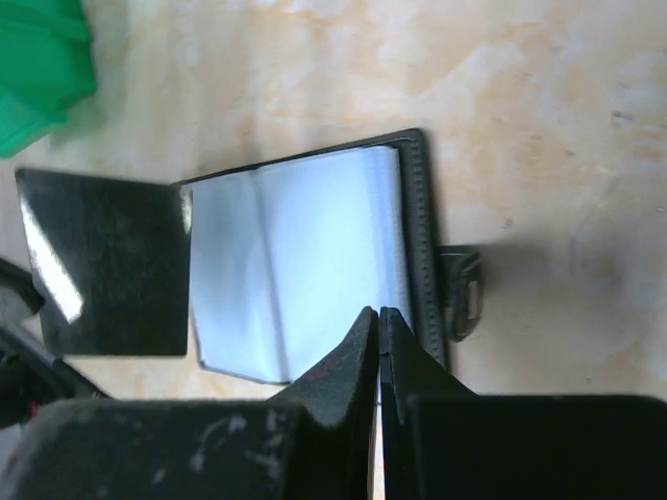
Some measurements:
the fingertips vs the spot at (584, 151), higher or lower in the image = lower
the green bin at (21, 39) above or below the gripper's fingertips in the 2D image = above
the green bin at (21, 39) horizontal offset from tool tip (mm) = 203 to the left
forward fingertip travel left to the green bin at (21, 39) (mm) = 171
